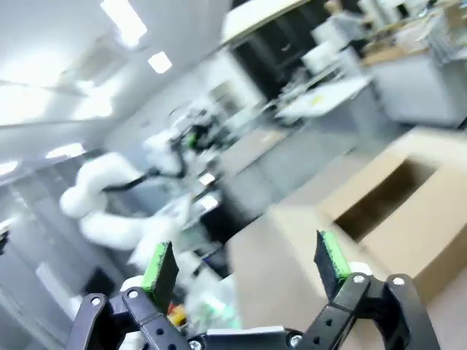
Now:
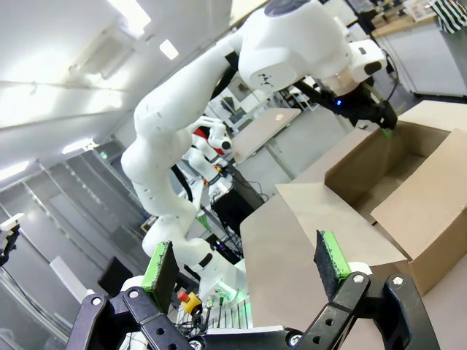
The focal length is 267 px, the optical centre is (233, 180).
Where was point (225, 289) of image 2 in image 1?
[211, 305]
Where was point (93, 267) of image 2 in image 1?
[76, 275]
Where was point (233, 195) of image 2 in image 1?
[220, 211]
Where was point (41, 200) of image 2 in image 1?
[27, 203]
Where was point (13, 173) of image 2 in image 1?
[0, 174]
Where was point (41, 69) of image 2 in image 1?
[36, 71]
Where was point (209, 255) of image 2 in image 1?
[197, 271]
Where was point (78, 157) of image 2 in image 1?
[66, 162]
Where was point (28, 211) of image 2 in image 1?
[12, 213]
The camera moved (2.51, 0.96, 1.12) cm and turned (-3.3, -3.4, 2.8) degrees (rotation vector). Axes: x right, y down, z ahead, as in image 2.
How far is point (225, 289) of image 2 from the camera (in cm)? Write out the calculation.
In image 1: (211, 305)
Lens distortion: too large to triangulate
Estimated depth ≈ 87.6 cm
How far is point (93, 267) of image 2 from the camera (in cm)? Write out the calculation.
In image 1: (76, 275)
Lens distortion: too large to triangulate
Estimated depth ≈ 291.3 cm
